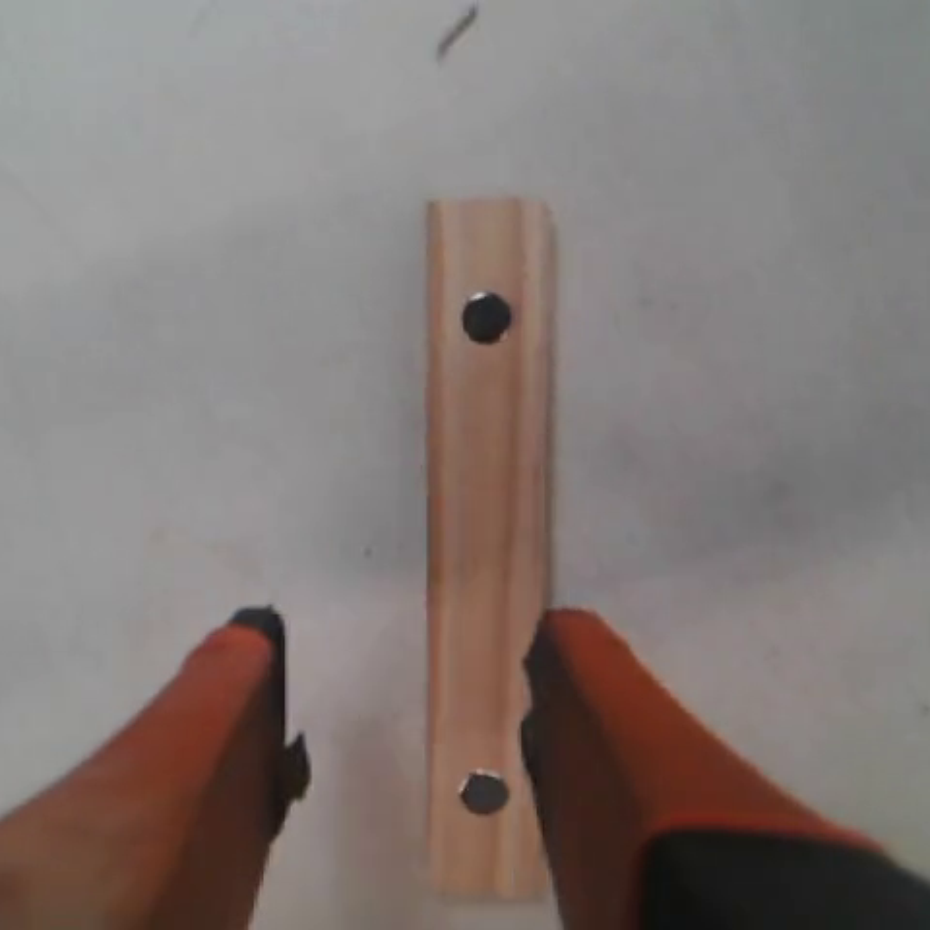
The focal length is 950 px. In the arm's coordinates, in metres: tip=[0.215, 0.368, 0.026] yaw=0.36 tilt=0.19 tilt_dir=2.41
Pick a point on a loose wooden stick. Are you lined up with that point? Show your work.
Loose wooden stick: at (491, 504)
Going straight down, the gripper lands at: (431, 588)
Error right in the picture ≈ 0.008 m
Error up in the picture ≈ 0.014 m
Picture right, in the arm's axes = (cos(yaw), sin(yaw)) = (cos(0.36), sin(0.36)) = (0.936, 0.352)
Picture up, in the arm's axes = (-sin(yaw), cos(yaw)) = (-0.352, 0.936)
Move = error right * picture right + error up * picture up = 0.008 * (0.936, 0.352) + 0.014 * (-0.352, 0.936) = (0.003, 0.016) m
Goal = tip + move = (0.215, 0.368) + (0.003, 0.016) = (0.218, 0.384) m
Distance to move = sqrt(0.003^2 + 0.016^2) = 0.016 m
Lined up (within 0.02 m)? 0.016 < 0.02, so yes
